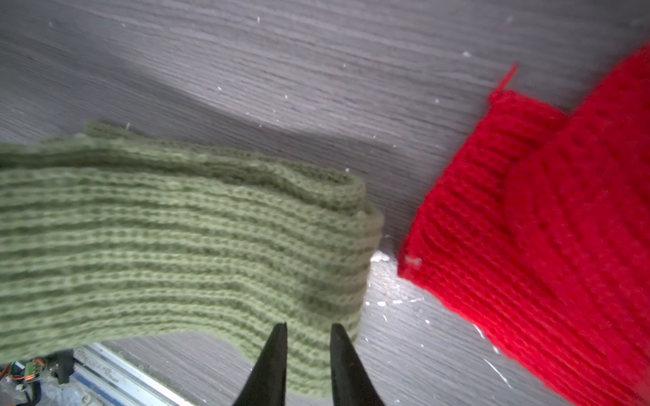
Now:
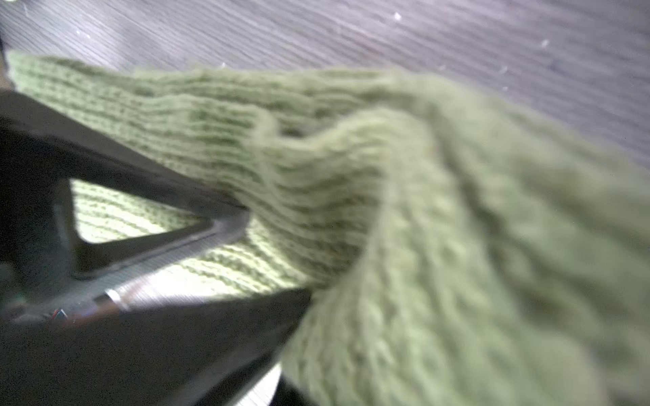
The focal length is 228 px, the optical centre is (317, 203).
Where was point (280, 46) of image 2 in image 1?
[166, 110]
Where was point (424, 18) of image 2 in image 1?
[237, 89]
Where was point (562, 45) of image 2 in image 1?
[298, 99]
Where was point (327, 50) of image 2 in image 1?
[193, 110]
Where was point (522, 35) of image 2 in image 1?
[281, 95]
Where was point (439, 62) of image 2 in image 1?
[250, 111]
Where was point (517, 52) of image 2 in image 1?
[282, 103]
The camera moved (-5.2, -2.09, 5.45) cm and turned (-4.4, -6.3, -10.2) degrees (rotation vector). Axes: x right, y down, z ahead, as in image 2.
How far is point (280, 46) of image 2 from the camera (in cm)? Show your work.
Match in image 1: (166, 110)
Lens distortion: small, but non-square pixels can throw off triangulation
Estimated depth ~ 9.2 cm
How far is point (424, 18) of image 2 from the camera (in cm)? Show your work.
Match in image 1: (237, 89)
Lens distortion: small, but non-square pixels can throw off triangulation
Estimated depth ~ 7.1 cm
